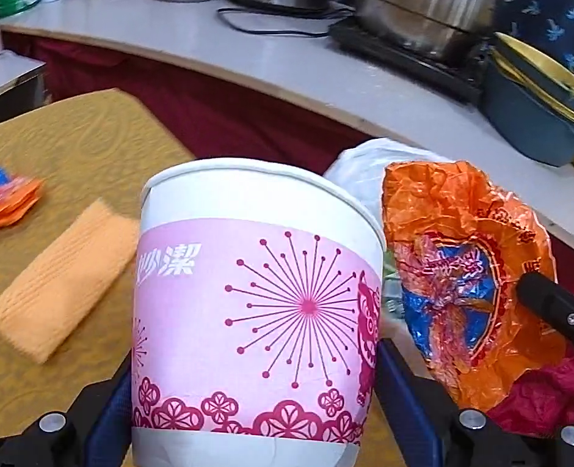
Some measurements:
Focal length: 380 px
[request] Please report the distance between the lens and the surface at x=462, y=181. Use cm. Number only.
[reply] 17.2
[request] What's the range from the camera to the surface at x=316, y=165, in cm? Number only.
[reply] 61.5
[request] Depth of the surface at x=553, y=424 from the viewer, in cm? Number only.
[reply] 61.8
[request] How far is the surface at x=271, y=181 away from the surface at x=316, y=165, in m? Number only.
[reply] 0.526
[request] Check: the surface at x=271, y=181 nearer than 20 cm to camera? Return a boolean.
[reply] true
